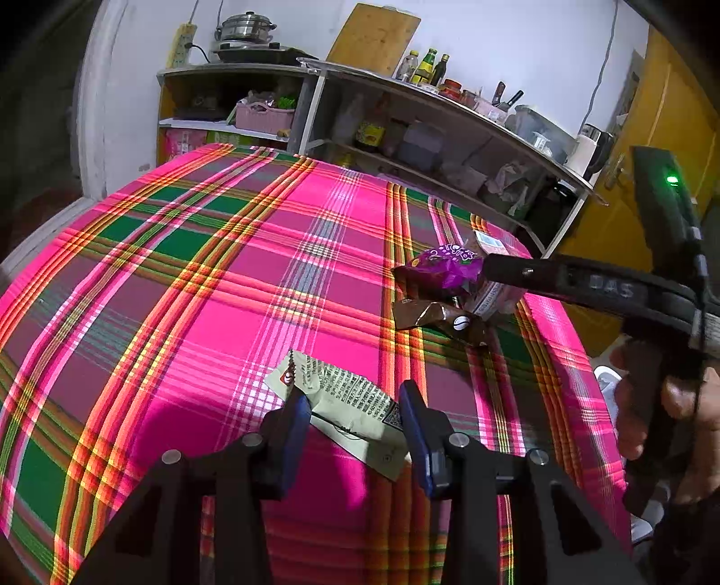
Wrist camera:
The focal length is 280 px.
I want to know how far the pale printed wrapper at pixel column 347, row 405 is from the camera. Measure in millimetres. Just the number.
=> 124
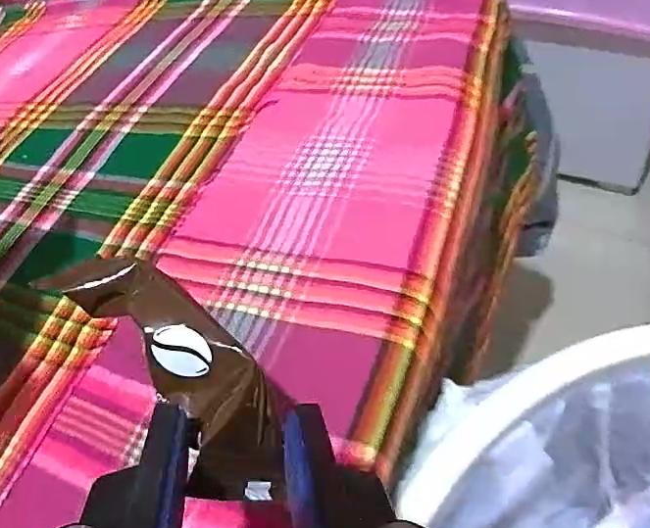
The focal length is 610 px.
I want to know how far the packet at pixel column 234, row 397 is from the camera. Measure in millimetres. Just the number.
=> 120
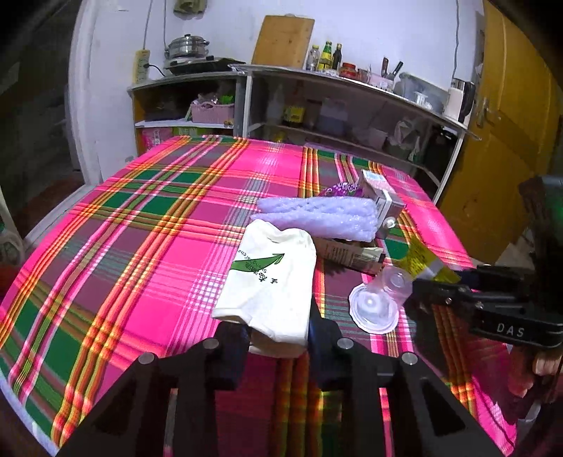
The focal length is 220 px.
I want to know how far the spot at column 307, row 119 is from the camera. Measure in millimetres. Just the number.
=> 1088
